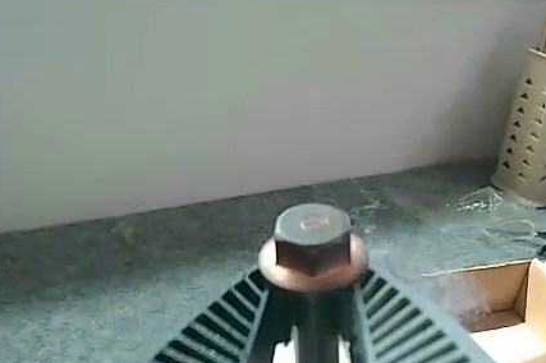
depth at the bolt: 0.12 metres
